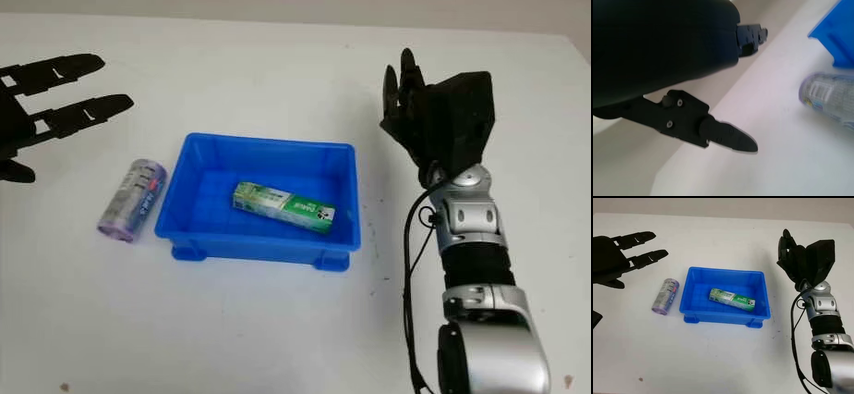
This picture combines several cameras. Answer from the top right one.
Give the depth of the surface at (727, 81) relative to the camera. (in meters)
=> It's 0.530 meters away.
